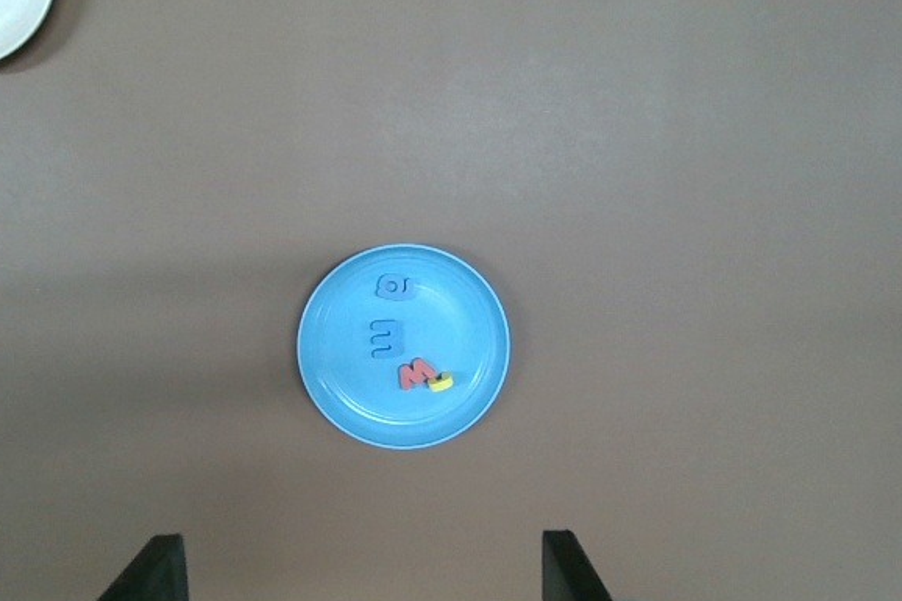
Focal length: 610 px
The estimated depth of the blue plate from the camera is 58 centimeters.
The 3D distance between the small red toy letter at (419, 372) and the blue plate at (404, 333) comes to 4 centimeters.
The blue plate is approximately 20 centimeters in width.
